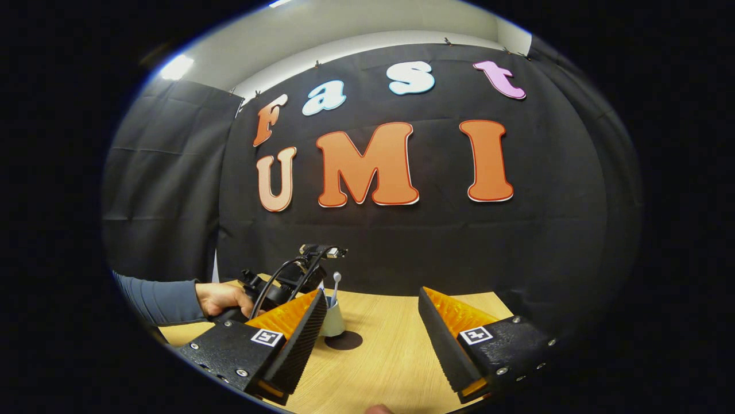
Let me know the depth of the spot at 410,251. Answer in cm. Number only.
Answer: 54.7
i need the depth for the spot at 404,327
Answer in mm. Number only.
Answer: 379
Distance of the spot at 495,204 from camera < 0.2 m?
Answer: no
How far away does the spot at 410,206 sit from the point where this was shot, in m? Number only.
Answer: 0.530
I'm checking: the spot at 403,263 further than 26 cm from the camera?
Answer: yes
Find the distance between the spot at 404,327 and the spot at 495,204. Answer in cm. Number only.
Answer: 45.3
